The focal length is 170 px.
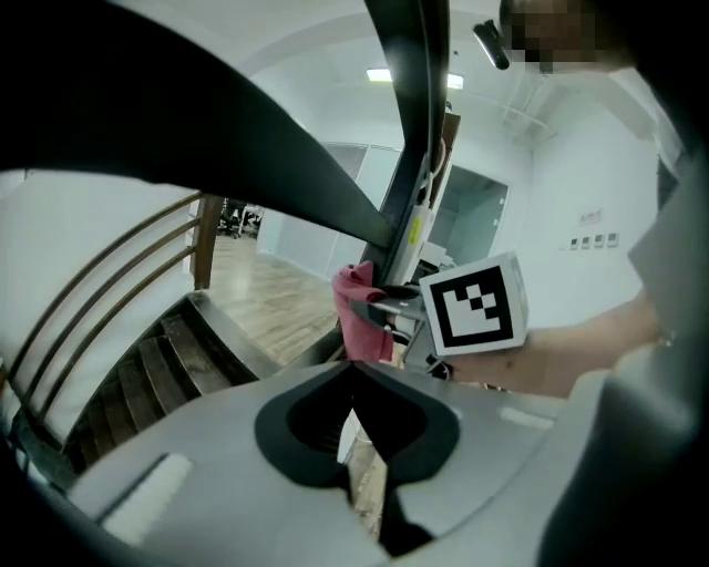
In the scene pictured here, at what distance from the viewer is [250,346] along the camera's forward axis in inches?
32.09

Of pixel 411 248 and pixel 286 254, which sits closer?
pixel 411 248

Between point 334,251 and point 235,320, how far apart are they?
1.799 m

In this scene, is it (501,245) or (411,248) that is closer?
(411,248)

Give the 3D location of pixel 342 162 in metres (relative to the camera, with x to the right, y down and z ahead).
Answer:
(-0.130, -1.913, 2.324)

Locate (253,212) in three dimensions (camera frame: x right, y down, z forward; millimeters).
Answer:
(-2425, -1743, 3625)

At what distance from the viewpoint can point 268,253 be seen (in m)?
2.792

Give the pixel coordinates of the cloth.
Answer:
(359, 337)

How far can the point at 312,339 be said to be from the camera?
1100mm

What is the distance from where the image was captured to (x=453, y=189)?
71.89 inches

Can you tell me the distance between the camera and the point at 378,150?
2071mm

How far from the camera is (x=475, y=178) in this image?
1680mm

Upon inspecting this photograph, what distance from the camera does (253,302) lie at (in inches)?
48.46

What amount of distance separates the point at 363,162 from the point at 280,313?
236.5 cm

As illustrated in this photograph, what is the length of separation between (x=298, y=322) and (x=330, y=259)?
1.488 meters

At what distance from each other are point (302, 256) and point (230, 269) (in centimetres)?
125.3

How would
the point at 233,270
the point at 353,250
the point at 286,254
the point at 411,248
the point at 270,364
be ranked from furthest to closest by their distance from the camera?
the point at 286,254, the point at 353,250, the point at 233,270, the point at 270,364, the point at 411,248

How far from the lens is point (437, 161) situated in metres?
0.246
